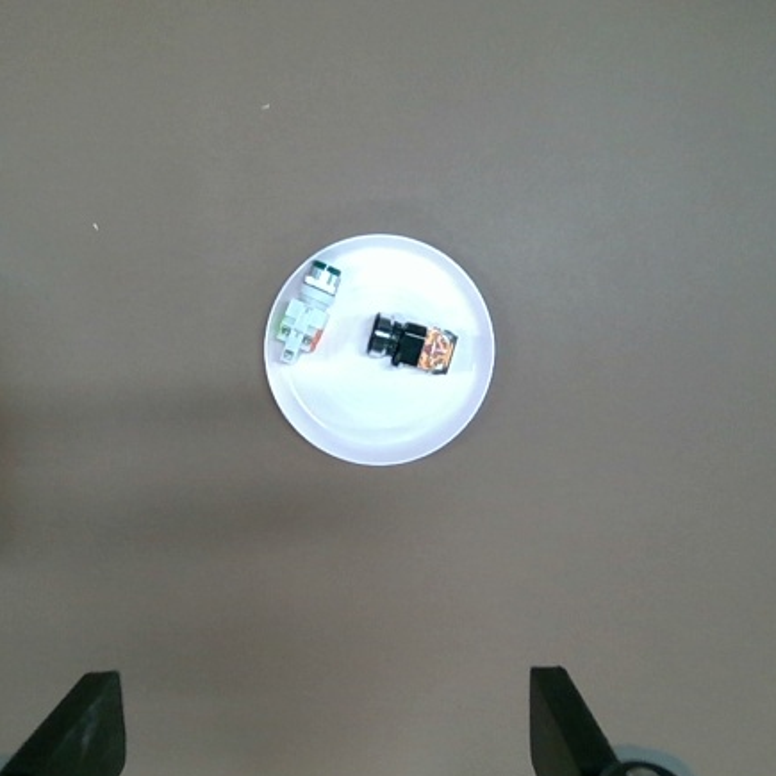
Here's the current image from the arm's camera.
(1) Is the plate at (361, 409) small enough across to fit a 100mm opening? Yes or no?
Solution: No
